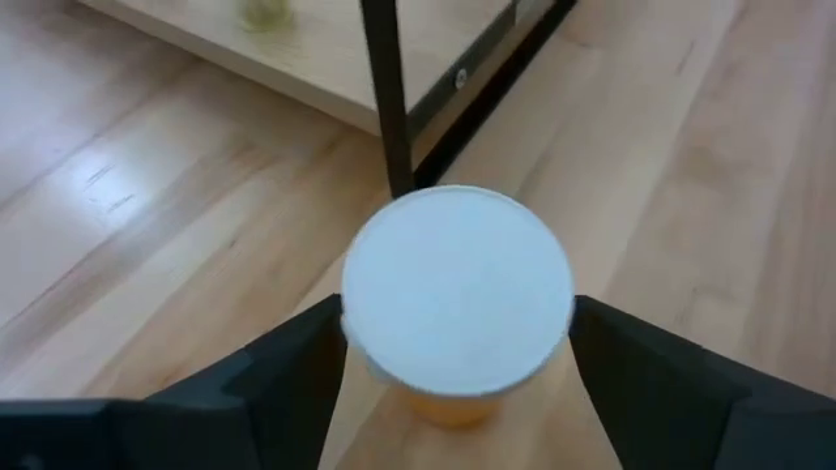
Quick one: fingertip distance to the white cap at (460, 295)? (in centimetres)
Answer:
3 centimeters.
